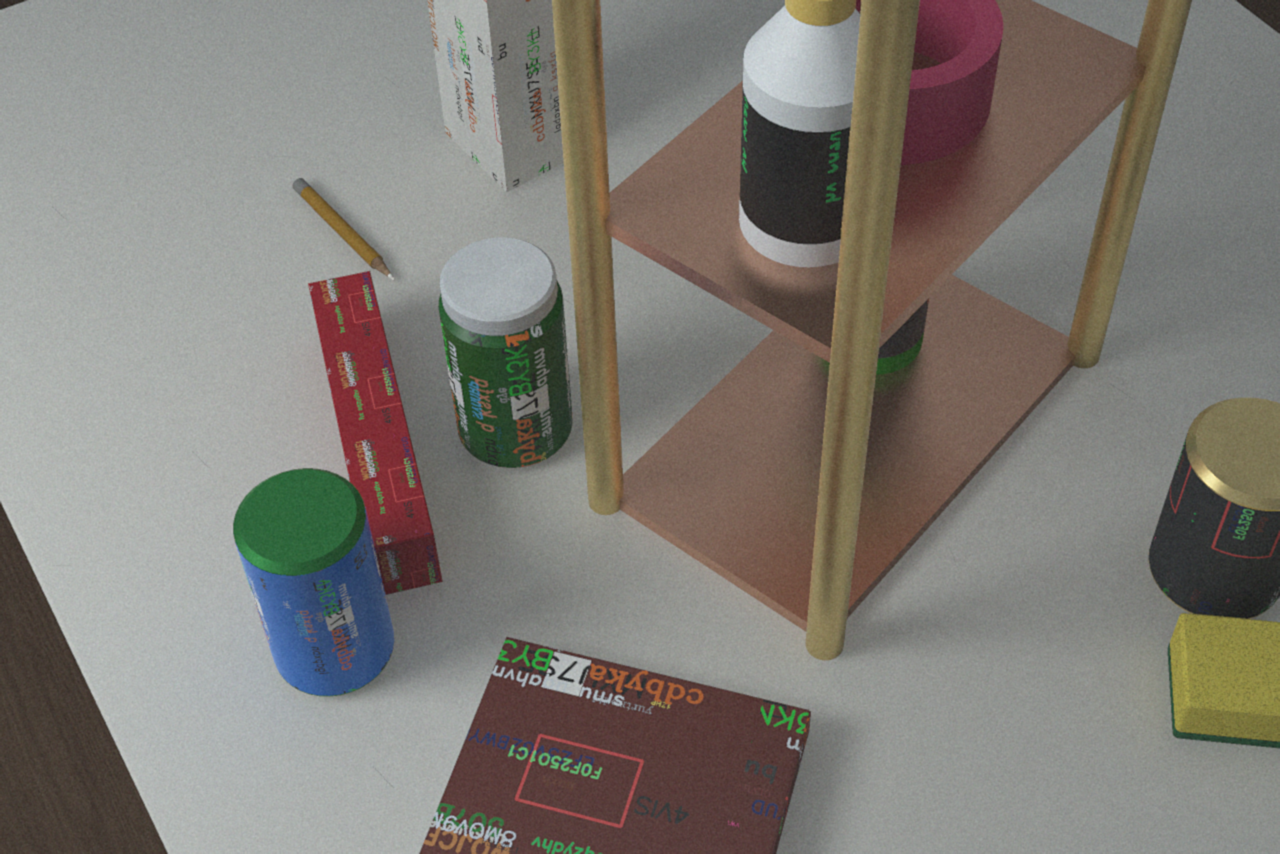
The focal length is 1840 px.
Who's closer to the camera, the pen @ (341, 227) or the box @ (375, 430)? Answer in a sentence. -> The box sits closer.
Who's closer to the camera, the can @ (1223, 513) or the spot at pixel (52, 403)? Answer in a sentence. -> The can @ (1223, 513) sits closer.
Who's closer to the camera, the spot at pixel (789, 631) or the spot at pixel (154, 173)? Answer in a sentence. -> The spot at pixel (789, 631) sits closer.
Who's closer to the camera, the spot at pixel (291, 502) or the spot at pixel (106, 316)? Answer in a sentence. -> The spot at pixel (291, 502) sits closer.
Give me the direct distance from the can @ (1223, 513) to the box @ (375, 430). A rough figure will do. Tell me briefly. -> Estimated: 46 centimetres.
